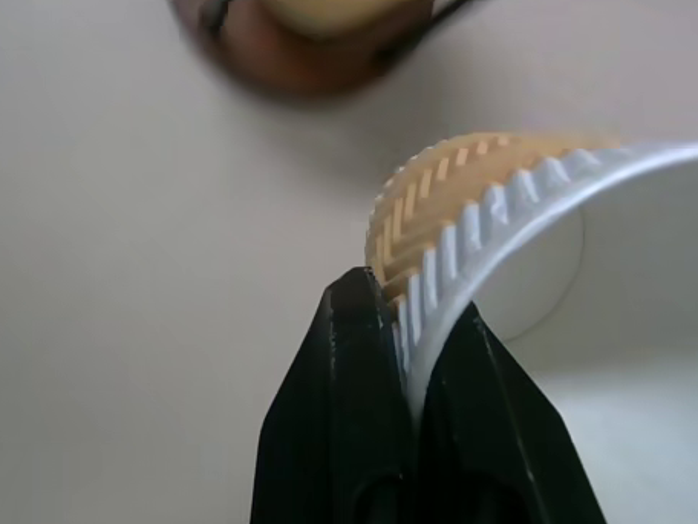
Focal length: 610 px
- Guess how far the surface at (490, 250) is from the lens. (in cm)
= 6.5
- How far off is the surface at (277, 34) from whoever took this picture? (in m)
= 0.224
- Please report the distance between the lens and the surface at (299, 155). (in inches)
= 9.4
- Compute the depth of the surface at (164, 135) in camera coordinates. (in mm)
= 219
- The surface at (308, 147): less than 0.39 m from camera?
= yes
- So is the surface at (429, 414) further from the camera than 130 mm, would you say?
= no
